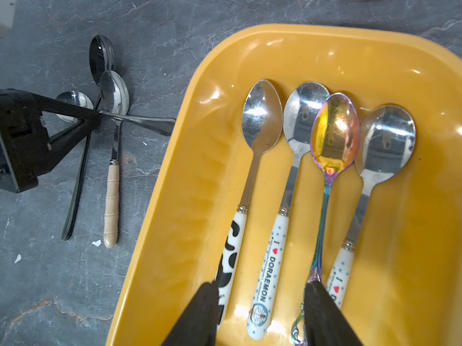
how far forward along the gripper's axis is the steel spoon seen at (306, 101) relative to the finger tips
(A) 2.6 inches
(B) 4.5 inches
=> (B)
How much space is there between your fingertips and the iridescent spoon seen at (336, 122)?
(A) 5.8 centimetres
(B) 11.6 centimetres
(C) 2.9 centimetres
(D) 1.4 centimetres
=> (B)
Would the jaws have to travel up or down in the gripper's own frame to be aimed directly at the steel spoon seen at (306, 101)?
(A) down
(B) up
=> (B)
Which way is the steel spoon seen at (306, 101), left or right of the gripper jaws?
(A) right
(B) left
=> (A)
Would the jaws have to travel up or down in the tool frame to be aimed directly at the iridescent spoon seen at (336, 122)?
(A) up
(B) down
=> (A)
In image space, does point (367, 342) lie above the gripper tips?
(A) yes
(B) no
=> (B)
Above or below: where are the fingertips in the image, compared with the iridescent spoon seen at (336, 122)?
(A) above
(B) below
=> (B)
